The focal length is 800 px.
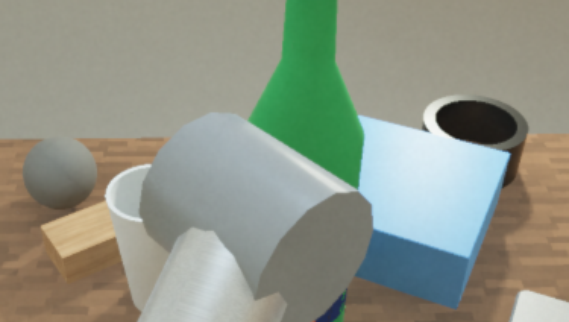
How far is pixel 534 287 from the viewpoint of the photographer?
665 millimetres

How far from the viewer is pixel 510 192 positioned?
2.509 ft

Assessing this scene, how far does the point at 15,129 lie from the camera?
1.915 m

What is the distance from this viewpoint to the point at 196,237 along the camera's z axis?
30.0cm

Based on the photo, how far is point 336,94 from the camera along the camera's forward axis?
474mm

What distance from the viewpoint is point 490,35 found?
2356mm

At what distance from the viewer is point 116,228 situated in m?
0.573
